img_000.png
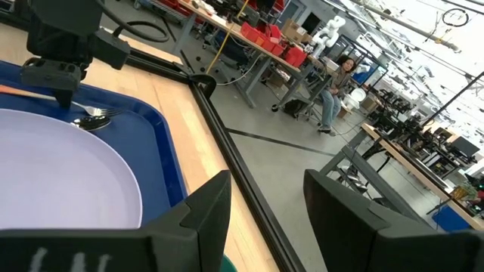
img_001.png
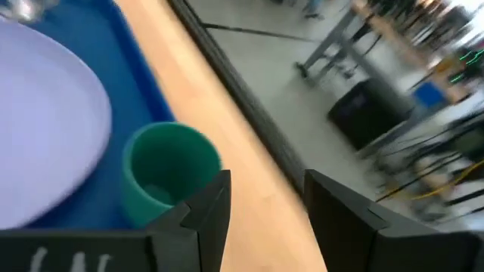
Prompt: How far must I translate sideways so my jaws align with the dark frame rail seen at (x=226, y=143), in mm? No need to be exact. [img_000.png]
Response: left 49 millimetres

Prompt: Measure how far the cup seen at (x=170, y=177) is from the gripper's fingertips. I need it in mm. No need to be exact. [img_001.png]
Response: 169 millimetres

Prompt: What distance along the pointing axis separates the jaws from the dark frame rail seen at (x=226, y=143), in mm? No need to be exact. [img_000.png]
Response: 412 millimetres

